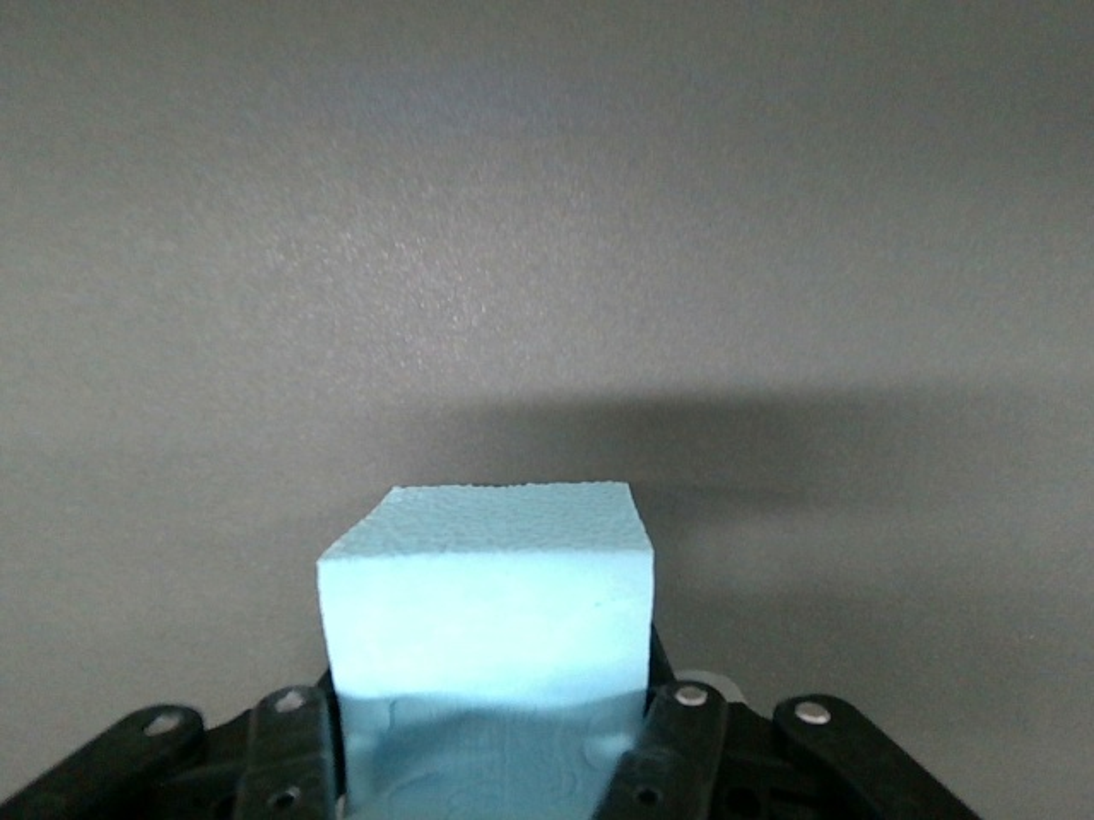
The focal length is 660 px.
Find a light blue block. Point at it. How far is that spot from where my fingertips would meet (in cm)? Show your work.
Where the fingertips would meet: pixel (510, 667), depth ≈ 16.4 cm
Light blue block: pixel (488, 610), depth ≈ 11.2 cm
Forward = object depth − fingertip depth = 11.2 − 16.4 = -5.2 cm
Right of the fingertips ≈ -0.1 cm
Down from the fingertips ≈ -2.9 cm
Total distance = √(forward² + right² + down²) = √((-5.2)² + (-0.1)² + (-2.9)²) = 6.0 cm
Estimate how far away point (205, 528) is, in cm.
17.1
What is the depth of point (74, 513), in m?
0.171
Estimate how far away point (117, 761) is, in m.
0.098
